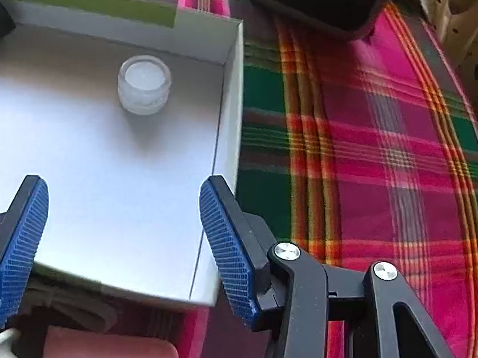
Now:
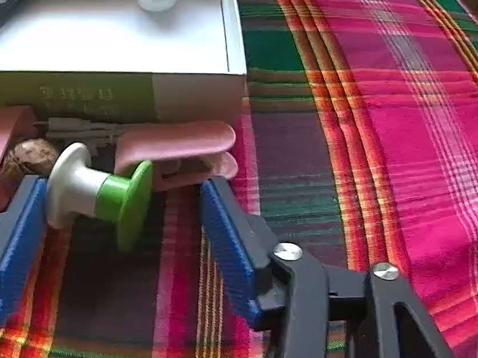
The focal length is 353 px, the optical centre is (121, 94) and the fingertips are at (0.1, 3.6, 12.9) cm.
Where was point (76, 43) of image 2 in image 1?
[32, 143]
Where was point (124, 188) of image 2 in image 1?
out of view
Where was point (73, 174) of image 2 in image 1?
out of view
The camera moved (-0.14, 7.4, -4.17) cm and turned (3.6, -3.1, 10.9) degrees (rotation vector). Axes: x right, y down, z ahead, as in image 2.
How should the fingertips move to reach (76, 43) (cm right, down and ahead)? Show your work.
Same point in image 1: (32, 143)
Lens distortion: small
With the camera's turn undone = (32, 143) rotated by (-3.6, 3.1, -10.9) degrees = (64, 179)
Disparity in y = 179 - 43 = 136 px
Pixels from centre = 179 - 94 = 85 px
Depth = (focal length * move down - pixels from centre * move ahead) / disparity = (353 * 7.4 - 85 * (-4.17)) / 136 = (2612.2 - (-354.45)) / 136 = 2966.65 / 136 = 21.8 cm
Right of the camera = (x - centre x) * depth / focal length = (76 - 121) * 21.8 / 353 = -2.8 cm
Down from the camera = (y - centre y) * depth / focal length = (43 - 94) * 21.8 / 353 = -3.1 cm
From the fingertips = (right, down, depth) - fingertips = (-2.8, -3.1, 21.8) - (0.1, 3.6, 12.9) = (-2.9, -6.7, 8.9) cm
If I closed now, would that point be between the fingertips? no
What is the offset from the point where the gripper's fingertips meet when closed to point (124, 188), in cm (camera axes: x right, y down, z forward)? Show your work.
Same point in image 1: out of view, so can't triangulate
Depth ≈ 11.4 cm
Right of the camera = (x - centre x) * depth / focal length = (124 - 121) * 11.4 / 353 = 0.1 cm
Down from the camera = (y - centre y) * depth / focal length = (188 - 94) * 11.4 / 353 = 3.0 cm
From the fingertips = (right, down, depth) - fingertips = (0.1, 3.0, 11.4) - (0.1, 3.6, 12.9) = (0.0, -0.6, -1.5) cm
If I closed now, would that point be between the fingertips? yes
